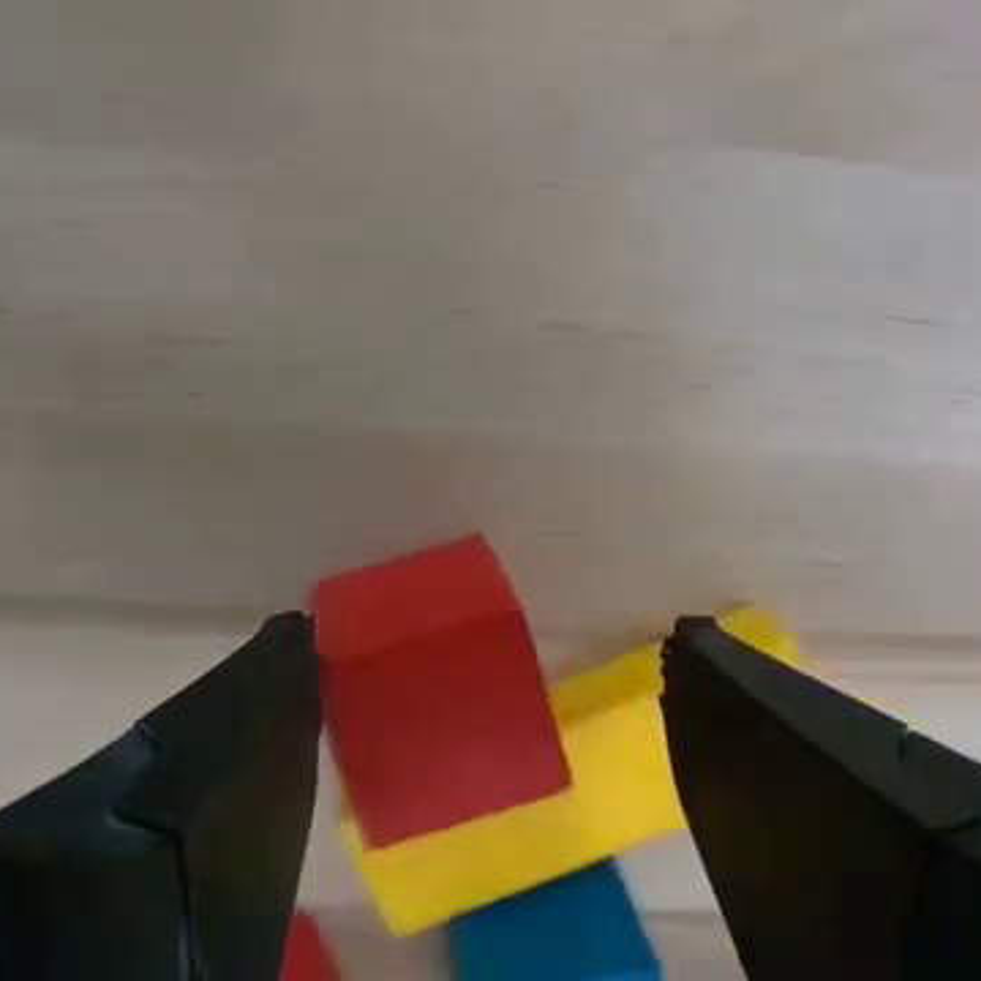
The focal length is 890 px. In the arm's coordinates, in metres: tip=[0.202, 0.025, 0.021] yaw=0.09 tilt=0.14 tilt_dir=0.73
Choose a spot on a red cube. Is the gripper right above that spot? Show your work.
Red cube: at (434, 685)
Where the gripper would land: (489, 643)
Offset right in the image: about -0.008 m
Offset up in the image: about -0.005 m
Image right, in the arm's axes = (cos(yaw), sin(yaw)) = (cos(0.09), sin(0.09)) = (0.996, 0.090)
Image up, in the arm's axes = (-sin(yaw), cos(yaw)) = (-0.090, 0.996)
Move = offset right * image right + offset up * image up = -0.008 * (0.996, 0.090) + (-0.005) * (-0.090, 0.996) = (-0.008, -0.006) m
New position = tip + move = (0.202, 0.025) + (-0.008, -0.006) = (0.194, 0.019) m
Distance to move = sqrt((-0.008)^2 + (-0.006)^2) = 0.010 m
Lined up (within 0.02 m)? 0.010 < 0.02, so yes
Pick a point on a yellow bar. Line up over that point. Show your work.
Yellow bar: at (625, 772)
Where the gripper would land: (489, 643)
Offset right in the image: about 0.024 m
Offset up in the image: about -0.030 m
Image right, in the arm's axes = (cos(yaw), sin(yaw)) = (cos(0.09), sin(0.09)) = (0.996, 0.090)
Image up, in the arm's axes = (-sin(yaw), cos(yaw)) = (-0.090, 0.996)
Move = offset right * image right + offset up * image up = 0.024 * (0.996, 0.090) + (-0.030) * (-0.090, 0.996) = (0.027, -0.028) m
New position = tip + move = (0.202, 0.025) + (0.027, -0.028) = (0.229, -0.003) m
Distance to move = sqrt(0.027^2 + (-0.028)^2) = 0.039 m
Lined up before the move (within 0.02 m)? 0.039 >= 0.02, so no
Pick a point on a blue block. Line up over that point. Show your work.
Blue block: at (557, 925)
Where the gripper would land: (489, 643)
Offset right in the image: about 0.014 m
Offset up in the image: about -0.055 m
Image right, in the arm's axes = (cos(yaw), sin(yaw)) = (cos(0.09), sin(0.09)) = (0.996, 0.090)
Image up, in the arm's axes = (-sin(yaw), cos(yaw)) = (-0.090, 0.996)
Move = offset right * image right + offset up * image up = 0.014 * (0.996, 0.090) + (-0.055) * (-0.090, 0.996) = (0.019, -0.054) m
New position = tip + move = (0.202, 0.025) + (0.019, -0.054) = (0.221, -0.029) m
Distance to move = sqrt(0.019^2 + (-0.054)^2) = 0.057 m
Lined up before the move (within 0.02 m)? 0.057 >= 0.02, so no
